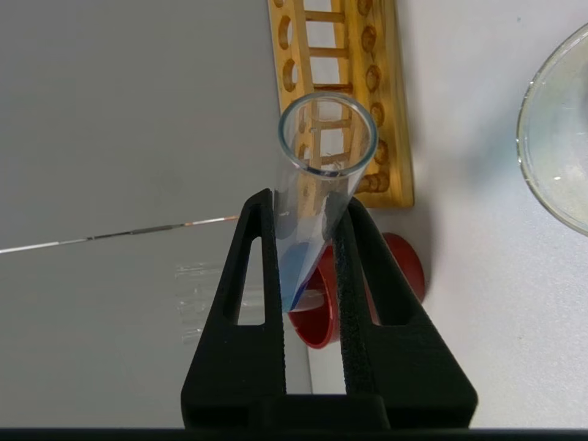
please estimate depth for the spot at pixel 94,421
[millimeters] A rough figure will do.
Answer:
415 millimetres
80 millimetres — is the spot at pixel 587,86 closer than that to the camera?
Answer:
nope
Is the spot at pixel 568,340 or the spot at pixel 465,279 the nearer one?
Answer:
the spot at pixel 568,340
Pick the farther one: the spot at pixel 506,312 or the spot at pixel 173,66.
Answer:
the spot at pixel 173,66
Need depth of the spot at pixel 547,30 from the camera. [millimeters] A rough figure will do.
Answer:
211 millimetres
